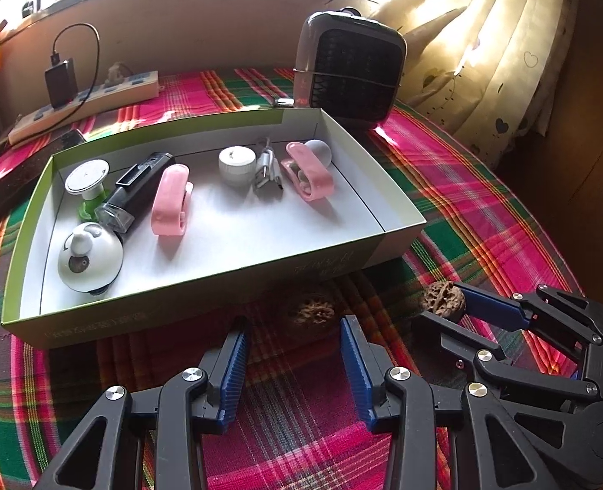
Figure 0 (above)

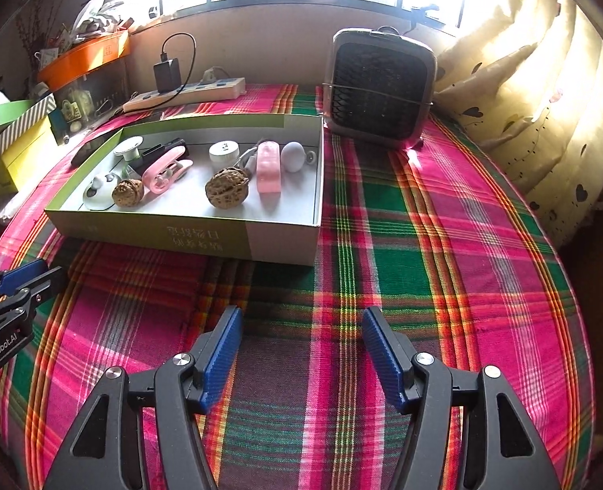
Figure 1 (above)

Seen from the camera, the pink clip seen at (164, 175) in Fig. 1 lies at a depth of 18.1 centimetres.
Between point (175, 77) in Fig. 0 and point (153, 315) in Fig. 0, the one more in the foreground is point (153, 315) in Fig. 0.
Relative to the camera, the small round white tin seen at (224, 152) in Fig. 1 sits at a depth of 19.3 centimetres.
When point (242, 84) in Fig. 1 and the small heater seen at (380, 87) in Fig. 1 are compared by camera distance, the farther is point (242, 84) in Fig. 1.
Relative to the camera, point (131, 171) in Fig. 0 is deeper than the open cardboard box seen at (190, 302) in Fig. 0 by 4.1 centimetres.
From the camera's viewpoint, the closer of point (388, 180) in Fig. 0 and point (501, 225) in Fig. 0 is point (388, 180) in Fig. 0.
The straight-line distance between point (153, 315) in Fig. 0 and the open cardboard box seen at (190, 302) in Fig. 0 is 2.0 centimetres.
